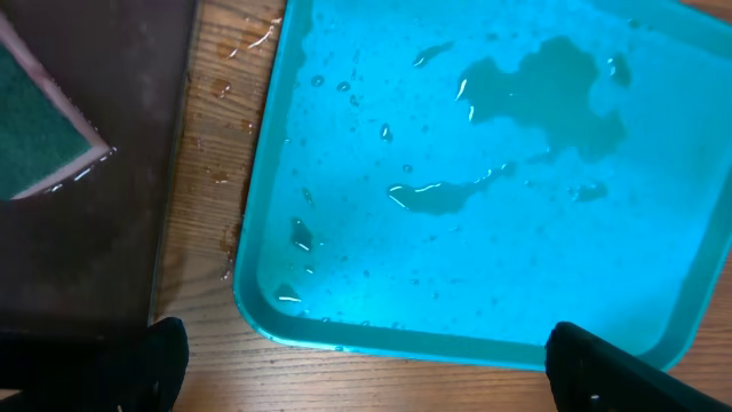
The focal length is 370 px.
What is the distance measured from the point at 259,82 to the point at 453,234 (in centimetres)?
17.5

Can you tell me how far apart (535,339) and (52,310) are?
0.363 metres

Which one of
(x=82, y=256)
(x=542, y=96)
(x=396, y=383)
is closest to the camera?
(x=82, y=256)

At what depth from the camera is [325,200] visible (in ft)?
0.849

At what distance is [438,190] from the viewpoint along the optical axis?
0.901 feet

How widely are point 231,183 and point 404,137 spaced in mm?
121

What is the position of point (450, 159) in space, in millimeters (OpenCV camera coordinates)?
(60, -35, 272)

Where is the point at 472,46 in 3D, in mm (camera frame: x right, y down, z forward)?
(74, -112, 258)

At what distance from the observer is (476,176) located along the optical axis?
27.9 centimetres

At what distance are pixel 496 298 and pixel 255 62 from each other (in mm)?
254

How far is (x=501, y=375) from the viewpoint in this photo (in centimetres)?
33.1

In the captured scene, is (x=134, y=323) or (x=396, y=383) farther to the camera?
(x=396, y=383)

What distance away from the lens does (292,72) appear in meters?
0.236

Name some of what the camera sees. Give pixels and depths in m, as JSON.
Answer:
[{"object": "green sponge", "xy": [33, 136], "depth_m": 0.191}]

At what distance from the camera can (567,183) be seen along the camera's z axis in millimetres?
297

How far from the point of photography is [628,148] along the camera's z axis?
303 millimetres

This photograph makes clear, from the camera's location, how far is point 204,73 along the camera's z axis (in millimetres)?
229

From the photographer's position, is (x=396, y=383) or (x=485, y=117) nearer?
(x=485, y=117)
